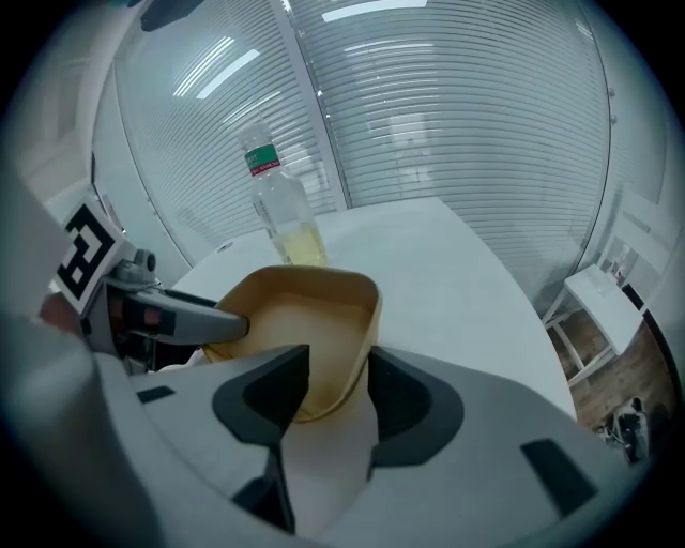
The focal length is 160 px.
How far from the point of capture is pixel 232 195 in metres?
0.492

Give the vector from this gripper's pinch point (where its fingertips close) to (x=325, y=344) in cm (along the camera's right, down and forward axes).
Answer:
(-0.8, 1.0, 2.7)

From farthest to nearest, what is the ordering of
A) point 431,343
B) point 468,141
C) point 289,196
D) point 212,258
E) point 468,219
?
point 212,258
point 468,219
point 468,141
point 289,196
point 431,343

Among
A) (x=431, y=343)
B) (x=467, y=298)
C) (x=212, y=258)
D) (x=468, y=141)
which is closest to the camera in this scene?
(x=431, y=343)

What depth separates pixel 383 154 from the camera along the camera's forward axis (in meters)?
0.352

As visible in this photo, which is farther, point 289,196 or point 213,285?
point 213,285

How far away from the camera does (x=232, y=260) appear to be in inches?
14.90

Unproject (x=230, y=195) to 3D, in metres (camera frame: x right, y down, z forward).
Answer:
(-0.415, -0.281, 0.492)

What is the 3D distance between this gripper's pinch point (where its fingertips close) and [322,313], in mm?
49

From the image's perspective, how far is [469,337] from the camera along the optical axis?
0.113m

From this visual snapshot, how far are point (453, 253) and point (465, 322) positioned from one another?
113 mm

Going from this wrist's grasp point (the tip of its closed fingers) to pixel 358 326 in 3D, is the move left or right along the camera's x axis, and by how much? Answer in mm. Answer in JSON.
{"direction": "right", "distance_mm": 20}

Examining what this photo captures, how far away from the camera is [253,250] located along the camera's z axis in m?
0.384

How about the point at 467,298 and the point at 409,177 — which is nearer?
the point at 467,298

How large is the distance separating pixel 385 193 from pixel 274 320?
417 millimetres

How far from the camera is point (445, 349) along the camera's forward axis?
113 mm

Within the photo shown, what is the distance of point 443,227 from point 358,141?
301mm

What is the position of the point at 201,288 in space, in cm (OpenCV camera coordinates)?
(-33.2, 4.0, 30.7)

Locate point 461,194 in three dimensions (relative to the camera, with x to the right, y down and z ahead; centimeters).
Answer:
(32.5, -21.2, 36.0)

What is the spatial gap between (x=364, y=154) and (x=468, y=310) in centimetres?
41.6

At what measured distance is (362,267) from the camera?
0.224m

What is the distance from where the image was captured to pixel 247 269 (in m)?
0.311

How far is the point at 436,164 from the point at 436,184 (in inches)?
2.11

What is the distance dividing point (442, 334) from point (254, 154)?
0.865ft

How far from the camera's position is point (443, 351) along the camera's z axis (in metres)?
0.112
